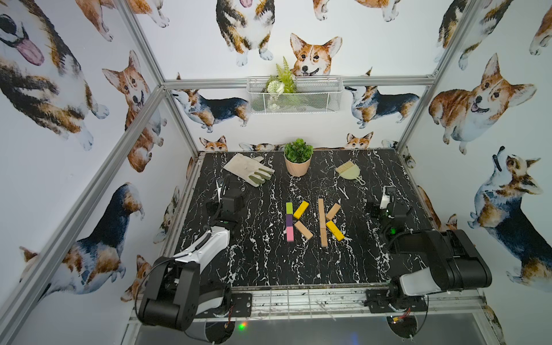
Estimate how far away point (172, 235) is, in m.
0.957
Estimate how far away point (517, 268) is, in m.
0.643
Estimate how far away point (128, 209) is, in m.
0.725
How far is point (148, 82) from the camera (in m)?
0.870
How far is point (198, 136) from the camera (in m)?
1.190
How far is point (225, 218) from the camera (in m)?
0.696
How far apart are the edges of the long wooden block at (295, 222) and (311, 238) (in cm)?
9.5
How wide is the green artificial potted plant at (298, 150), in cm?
14.3
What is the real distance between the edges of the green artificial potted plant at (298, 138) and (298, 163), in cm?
12.0
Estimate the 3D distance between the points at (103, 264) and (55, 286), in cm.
12.8
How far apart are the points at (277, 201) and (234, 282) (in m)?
0.380
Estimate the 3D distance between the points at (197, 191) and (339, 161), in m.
0.765
